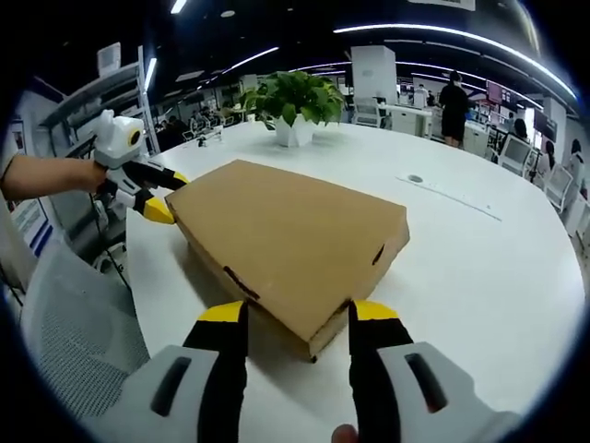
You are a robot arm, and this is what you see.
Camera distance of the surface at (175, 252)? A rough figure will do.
Roughly 11 inches from the viewpoint.
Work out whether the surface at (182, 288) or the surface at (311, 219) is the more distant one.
I think the surface at (182, 288).
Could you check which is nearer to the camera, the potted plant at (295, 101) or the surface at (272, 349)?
Looks like the surface at (272, 349).
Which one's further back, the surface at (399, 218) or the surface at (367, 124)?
I'd go with the surface at (367, 124).
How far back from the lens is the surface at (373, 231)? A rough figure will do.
It's about 6 inches away.
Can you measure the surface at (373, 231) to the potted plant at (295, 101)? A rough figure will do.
I'd say 23 inches.
